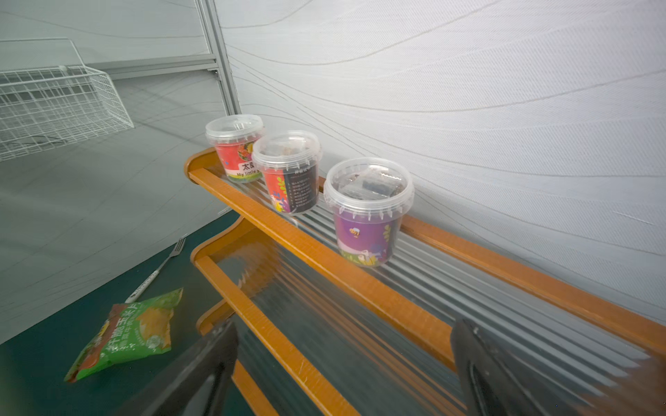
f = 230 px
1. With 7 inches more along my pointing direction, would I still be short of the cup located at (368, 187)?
no
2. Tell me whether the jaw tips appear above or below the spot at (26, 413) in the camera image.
above
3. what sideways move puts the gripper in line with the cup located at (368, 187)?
right by 2.1 centimeters
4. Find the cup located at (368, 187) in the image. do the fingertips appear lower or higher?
lower
